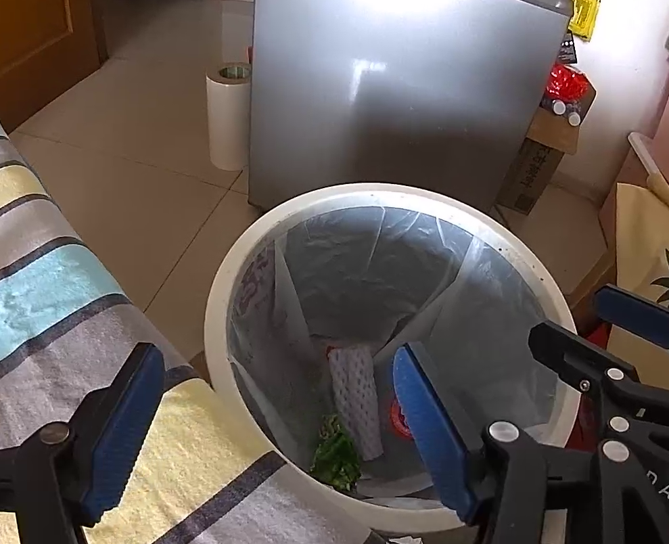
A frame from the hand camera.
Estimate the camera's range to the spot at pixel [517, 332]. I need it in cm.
Approximately 30.1 cm

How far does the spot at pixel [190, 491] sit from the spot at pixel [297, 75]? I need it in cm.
Approximately 64.3 cm

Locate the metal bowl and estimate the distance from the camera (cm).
I can't see the metal bowl here.

